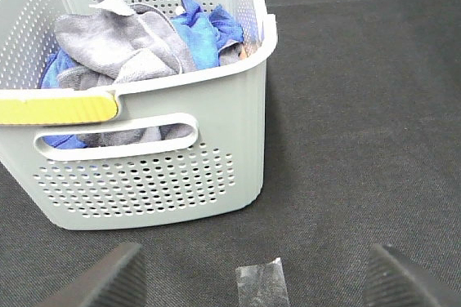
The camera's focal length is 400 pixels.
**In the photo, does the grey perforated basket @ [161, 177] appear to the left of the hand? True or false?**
true

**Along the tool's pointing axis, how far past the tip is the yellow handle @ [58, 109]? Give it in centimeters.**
17 cm

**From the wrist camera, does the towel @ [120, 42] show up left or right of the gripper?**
left

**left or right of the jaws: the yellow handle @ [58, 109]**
left

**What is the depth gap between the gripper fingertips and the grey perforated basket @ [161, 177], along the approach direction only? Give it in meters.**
0.23 m

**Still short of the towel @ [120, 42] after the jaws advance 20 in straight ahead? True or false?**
false

